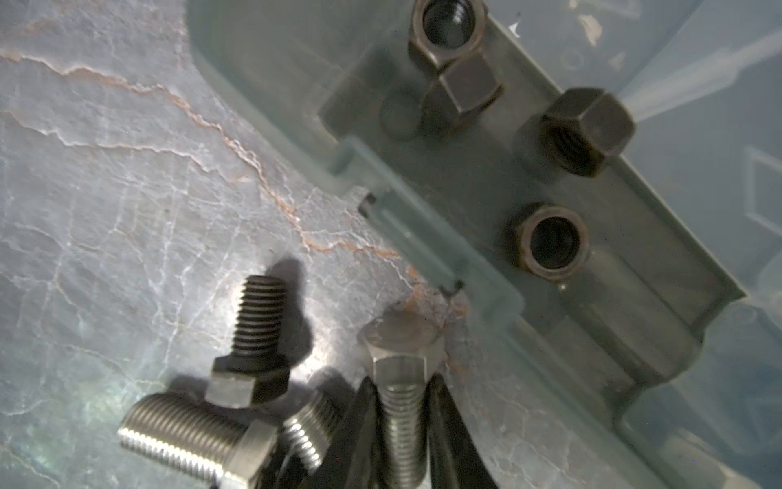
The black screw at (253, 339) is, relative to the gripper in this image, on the left.
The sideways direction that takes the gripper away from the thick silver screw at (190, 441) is right.
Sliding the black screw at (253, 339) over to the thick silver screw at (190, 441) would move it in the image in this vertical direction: down.
